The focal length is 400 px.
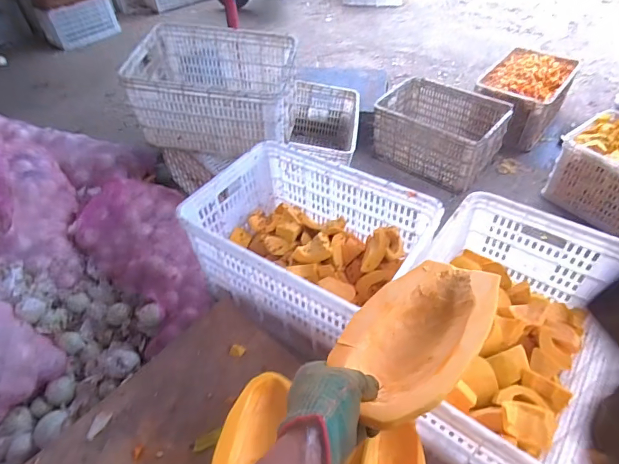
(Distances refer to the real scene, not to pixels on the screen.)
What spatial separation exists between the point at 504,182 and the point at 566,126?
1.969 feet

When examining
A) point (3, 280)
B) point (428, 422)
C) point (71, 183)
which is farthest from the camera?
point (71, 183)

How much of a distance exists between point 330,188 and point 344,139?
3.397 ft

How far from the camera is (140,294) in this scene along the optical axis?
124.0 centimetres

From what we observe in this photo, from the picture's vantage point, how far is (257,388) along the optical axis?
0.703 m

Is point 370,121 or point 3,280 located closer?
point 3,280

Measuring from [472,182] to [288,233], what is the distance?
3.372 feet

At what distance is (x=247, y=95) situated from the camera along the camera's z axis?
3.994 feet

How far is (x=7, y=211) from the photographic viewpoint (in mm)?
1294

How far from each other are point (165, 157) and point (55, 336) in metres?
0.847

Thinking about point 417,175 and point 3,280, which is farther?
point 417,175

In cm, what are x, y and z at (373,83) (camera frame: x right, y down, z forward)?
(35.0, -81.5, 218.3)

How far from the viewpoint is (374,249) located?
3.165ft

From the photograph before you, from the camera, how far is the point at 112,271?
1348mm

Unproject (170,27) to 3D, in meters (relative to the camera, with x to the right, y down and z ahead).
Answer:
(-0.518, -0.759, 1.475)

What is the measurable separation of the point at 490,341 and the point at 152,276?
3.136 feet

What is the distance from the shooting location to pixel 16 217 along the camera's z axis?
1305 millimetres

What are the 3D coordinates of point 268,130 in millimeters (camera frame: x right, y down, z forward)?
(-132, -325, 1276)

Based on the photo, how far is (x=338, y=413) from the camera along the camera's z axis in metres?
0.330

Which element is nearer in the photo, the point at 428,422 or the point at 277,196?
the point at 428,422

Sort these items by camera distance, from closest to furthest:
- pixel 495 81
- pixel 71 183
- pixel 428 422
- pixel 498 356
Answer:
pixel 428 422, pixel 498 356, pixel 71 183, pixel 495 81

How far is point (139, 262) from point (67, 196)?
474 millimetres

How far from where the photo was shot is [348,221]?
106.8 centimetres
